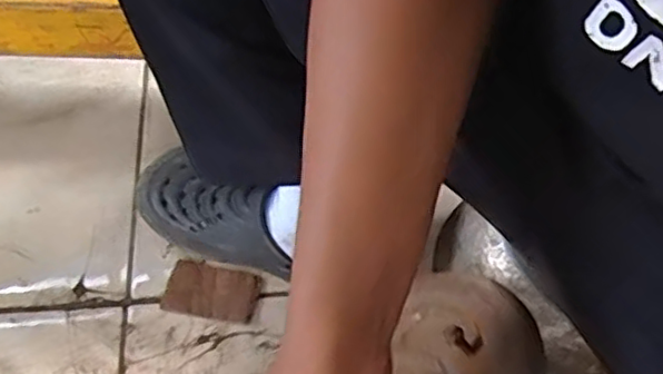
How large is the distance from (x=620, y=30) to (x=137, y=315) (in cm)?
48.3

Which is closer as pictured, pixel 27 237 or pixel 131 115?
pixel 27 237

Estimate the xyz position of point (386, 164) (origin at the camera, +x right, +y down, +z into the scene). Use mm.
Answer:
(26, -11, 328)

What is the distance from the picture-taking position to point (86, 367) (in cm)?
61.0

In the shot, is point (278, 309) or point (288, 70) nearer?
point (288, 70)

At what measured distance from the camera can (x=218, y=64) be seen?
1.615 feet

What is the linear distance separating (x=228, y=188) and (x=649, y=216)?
35.1cm

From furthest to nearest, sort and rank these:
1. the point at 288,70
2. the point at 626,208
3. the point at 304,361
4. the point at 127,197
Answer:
the point at 127,197 → the point at 288,70 → the point at 626,208 → the point at 304,361

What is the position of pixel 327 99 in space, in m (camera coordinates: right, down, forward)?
(-0.002, -0.041, 0.329)

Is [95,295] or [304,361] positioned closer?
[304,361]

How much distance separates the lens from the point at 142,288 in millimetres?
648

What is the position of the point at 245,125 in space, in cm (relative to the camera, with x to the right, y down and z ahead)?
(-6.3, -4.5, 51.3)

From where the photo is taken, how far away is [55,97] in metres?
0.75

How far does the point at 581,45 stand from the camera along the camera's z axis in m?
0.32

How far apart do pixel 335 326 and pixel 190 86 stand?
0.26 m

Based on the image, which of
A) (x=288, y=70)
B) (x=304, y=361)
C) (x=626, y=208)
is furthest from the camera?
(x=288, y=70)

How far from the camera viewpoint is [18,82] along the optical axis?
2.465 feet

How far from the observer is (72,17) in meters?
0.61

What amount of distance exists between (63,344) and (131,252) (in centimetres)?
10.1

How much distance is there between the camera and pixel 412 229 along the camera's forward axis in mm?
340

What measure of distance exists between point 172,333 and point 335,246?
347mm

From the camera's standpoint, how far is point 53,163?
2.346 ft

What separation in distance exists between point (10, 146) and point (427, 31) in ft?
1.79
